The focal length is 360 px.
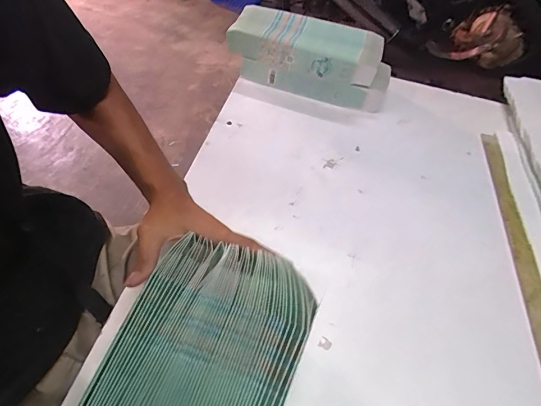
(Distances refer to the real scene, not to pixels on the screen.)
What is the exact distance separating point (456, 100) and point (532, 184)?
206mm

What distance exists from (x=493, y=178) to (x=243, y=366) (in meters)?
0.50

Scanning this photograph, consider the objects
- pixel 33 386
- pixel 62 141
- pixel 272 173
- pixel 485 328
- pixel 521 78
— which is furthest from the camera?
pixel 62 141

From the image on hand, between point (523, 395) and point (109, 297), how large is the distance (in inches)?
18.15

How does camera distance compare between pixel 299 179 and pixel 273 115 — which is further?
pixel 273 115

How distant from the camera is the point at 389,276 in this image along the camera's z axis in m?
0.47

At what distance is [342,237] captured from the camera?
49.2 cm

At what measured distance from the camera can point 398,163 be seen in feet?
1.93

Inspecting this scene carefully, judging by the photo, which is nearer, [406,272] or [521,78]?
[406,272]

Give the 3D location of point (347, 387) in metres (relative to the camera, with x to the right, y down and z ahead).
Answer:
(0.075, 0.186, 0.385)

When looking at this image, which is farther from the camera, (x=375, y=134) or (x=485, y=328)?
(x=375, y=134)

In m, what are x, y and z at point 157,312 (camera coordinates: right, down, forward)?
(-0.096, 0.093, 0.300)

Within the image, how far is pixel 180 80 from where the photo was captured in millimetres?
1773

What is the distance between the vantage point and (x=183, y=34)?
1955 mm

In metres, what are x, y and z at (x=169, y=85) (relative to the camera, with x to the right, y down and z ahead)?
(-0.508, -0.593, 1.768)

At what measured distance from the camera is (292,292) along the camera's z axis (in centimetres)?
32.7

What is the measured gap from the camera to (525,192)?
581mm

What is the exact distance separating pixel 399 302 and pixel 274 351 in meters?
0.20

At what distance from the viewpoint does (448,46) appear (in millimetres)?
1711

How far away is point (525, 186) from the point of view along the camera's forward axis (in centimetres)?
59.0

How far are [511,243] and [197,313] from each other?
1.415ft

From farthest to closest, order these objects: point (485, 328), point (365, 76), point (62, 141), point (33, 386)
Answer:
point (62, 141), point (365, 76), point (485, 328), point (33, 386)

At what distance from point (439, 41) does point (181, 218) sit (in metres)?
1.78
